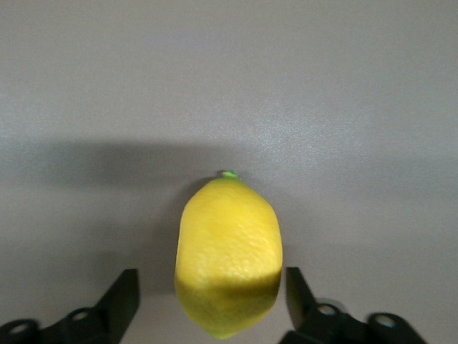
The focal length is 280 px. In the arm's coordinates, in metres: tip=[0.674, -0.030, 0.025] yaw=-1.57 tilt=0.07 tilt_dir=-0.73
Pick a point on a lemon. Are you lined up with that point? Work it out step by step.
Lemon: pixel (229, 251)
Where the gripper would land: (212, 274)
Error right in the image ≈ 0.008 m
Error up in the image ≈ 0.026 m
Image right, in the arm's axes = (cos(yaw), sin(yaw)) = (cos(-1.57), sin(-1.57)) = (0.001, -1.000)
Image up, in the arm's axes = (-sin(yaw), cos(yaw)) = (1.000, 0.001)
Move = error right × image right + error up × image up = 0.008 × (0.001, -1.000) + 0.026 × (1.000, 0.001) = (0.026, -0.008) m
Target = tip + move = (0.674, -0.030) + (0.026, -0.008) = (0.700, -0.038) m
Distance to move = √(0.026² + (-0.008)²) = 0.027 m
Lined up (within 0.02 m)? 0.027 ≥ 0.02, so no
